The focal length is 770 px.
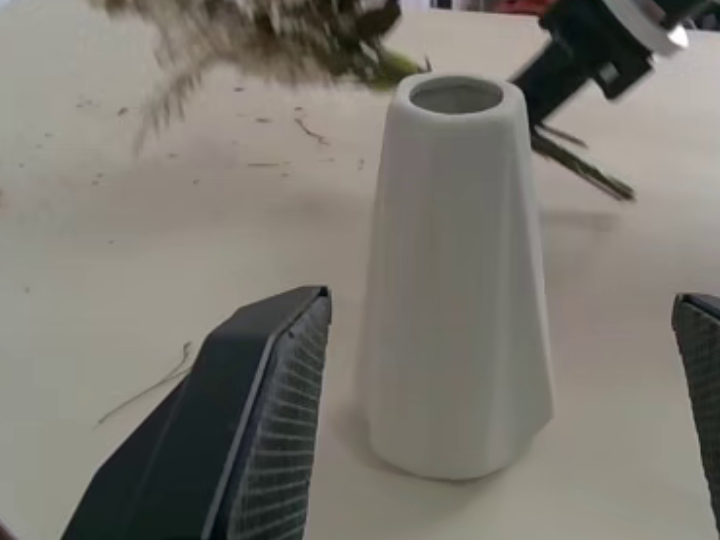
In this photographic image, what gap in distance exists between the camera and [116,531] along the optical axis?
64mm

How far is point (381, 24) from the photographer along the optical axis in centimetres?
38.0

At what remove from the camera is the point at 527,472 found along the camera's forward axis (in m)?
0.279

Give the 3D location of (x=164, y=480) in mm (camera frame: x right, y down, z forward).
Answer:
(-16, 17, 66)

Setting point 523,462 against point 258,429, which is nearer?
point 258,429

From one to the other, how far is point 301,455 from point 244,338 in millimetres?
14

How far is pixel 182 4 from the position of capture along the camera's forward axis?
393 mm

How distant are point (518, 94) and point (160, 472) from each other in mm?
180

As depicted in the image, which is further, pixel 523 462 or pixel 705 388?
pixel 523 462

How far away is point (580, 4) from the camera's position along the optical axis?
1.171 ft

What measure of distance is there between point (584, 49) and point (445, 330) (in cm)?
19.4

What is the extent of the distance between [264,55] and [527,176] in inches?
8.28

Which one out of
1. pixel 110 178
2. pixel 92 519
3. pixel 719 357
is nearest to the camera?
pixel 92 519

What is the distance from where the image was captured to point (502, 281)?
23.8cm

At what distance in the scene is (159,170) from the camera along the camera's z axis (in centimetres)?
49.0

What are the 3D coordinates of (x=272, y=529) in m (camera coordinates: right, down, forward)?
(-0.008, 0.024, 0.074)

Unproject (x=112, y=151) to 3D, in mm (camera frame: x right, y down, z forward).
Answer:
(-157, -76, 514)

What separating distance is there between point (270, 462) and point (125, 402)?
26.6cm

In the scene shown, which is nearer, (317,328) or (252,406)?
(252,406)

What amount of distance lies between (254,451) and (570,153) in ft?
1.387

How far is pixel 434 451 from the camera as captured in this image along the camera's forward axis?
269mm

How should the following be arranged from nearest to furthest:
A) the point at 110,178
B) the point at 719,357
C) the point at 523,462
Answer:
the point at 719,357 < the point at 523,462 < the point at 110,178

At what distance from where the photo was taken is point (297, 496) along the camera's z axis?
0.083m
